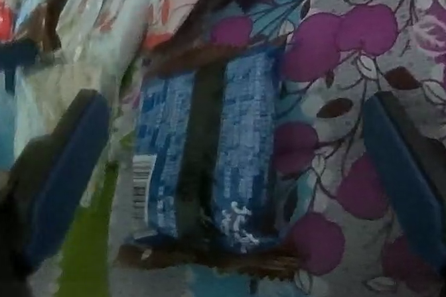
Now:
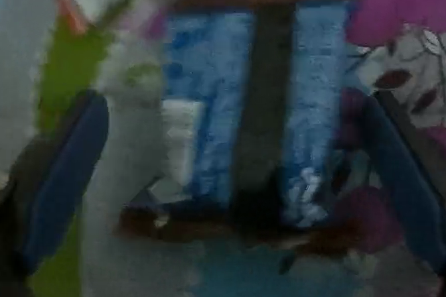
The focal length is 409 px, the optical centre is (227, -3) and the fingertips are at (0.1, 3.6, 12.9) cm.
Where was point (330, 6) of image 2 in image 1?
[257, 53]
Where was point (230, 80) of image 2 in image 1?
[178, 133]
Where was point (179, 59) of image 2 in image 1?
[145, 121]
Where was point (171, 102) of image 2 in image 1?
[138, 157]
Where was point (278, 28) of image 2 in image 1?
[213, 82]
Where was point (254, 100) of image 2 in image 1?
[193, 148]
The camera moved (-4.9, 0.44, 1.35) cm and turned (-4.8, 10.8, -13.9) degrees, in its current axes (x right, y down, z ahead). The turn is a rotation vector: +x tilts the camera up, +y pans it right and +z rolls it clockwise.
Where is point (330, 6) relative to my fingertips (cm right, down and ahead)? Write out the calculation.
In image 1: (257, 53)
Lens distortion: small
Without the rotation = (257, 53) rotated by (4.8, -10.8, 13.9) degrees = (170, 15)
Parallax in x = 170 - 330 = -160 px
Pixels from centre = 170 - 227 = -57 px
Depth = (focal length * move right - pixels from centre * move ahead) / parallax = (409 * (-4.9) - (-57) * 1.35) / (-160) = (-2004.1 - (-76.95)) / (-160) = -1927.15 / (-160) = 12.0 cm
Right of the camera = (x - centre x) * depth / focal length = (330 - 227) * 12.0 / 409 = 3.0 cm
Down from the camera = (y - centre y) * depth / focal length = (6 - (-3)) * 12.0 / 409 = 0.3 cm
From the fingertips = (right, down, depth) - fingertips = (3.0, 0.3, 12.0) - (0.1, 3.6, 12.9) = (2.9, -3.3, -0.9) cm
Between the fingers? no
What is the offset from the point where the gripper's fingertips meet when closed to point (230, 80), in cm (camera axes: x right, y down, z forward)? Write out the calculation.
In image 1: (178, 133)
Lens distortion: small
Without the rotation = (178, 133) rotated by (4.8, -10.8, 13.9) degrees = (71, 76)
Parallax in x = 71 - 230 = -159 px
Pixels from centre = 71 - 227 = -156 px
Depth = (focal length * move right - pixels from centre * move ahead) / parallax = (409 * (-4.9) - (-156) * 1.35) / (-159) = (-2004.1 - (-210.6)) / (-159) = -1793.5 / (-159) = 11.3 cm
Right of the camera = (x - centre x) * depth / focal length = (230 - 227) * 11.3 / 409 = 0.1 cm
Down from the camera = (y - centre y) * depth / focal length = (80 - (-3)) * 11.3 / 409 = 2.3 cm
From the fingertips = (right, down, depth) - fingertips = (0.1, 2.3, 11.3) - (0.1, 3.6, 12.9) = (0.0, -1.3, -1.6) cm
Between the fingers? maybe
